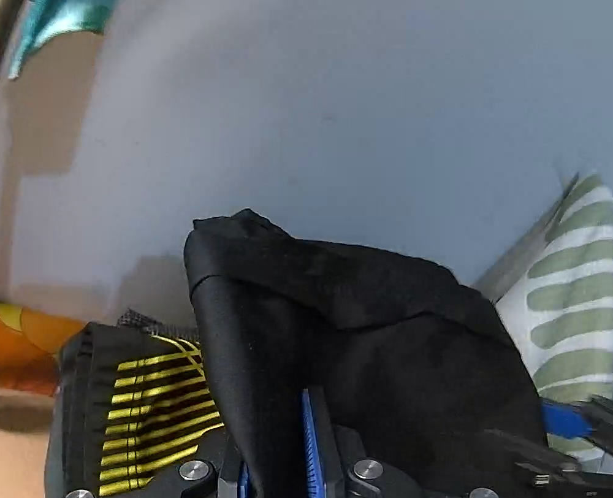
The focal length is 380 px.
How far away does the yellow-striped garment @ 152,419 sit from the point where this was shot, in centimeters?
roughly 13.3 centimeters
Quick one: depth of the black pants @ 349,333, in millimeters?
roughly 156 millimeters
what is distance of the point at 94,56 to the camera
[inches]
roughly 6.7 inches
